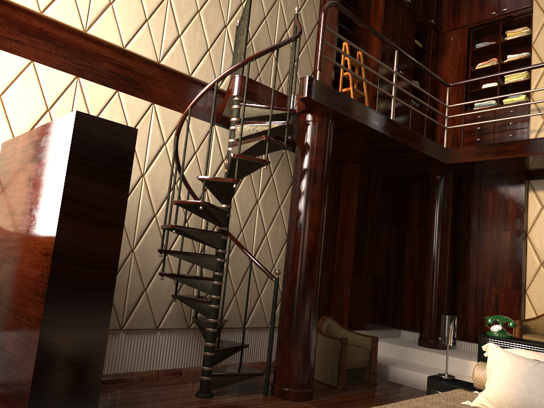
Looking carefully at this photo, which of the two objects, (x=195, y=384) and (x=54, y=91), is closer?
(x=54, y=91)

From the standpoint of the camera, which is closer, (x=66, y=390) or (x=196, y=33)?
(x=66, y=390)

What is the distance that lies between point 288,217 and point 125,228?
175cm

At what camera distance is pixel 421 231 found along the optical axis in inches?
225

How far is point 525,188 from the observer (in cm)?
495

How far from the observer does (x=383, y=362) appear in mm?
4677

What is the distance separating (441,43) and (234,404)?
5.13 metres

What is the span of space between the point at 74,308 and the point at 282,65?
3423 millimetres

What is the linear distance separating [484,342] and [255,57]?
7.83 ft

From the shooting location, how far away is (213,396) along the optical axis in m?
3.36

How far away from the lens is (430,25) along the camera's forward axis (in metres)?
5.98

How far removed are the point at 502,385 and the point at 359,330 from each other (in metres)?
3.03

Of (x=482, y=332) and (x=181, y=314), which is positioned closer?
(x=181, y=314)

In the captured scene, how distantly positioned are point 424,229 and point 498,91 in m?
1.83

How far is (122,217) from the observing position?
7.37 ft

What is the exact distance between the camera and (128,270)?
3.57m

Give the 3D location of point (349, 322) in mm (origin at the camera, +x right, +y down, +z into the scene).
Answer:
(821, 1261, 5002)

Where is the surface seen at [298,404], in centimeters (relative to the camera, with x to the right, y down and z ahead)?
(19, 144, 339)

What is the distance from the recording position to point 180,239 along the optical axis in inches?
153

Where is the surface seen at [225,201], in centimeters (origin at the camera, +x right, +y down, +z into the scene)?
(-34, -2, 344)

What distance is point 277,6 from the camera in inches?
187

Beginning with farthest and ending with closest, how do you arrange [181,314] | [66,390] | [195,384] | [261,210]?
[261,210], [181,314], [195,384], [66,390]

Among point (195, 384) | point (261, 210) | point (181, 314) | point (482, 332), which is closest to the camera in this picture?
point (195, 384)
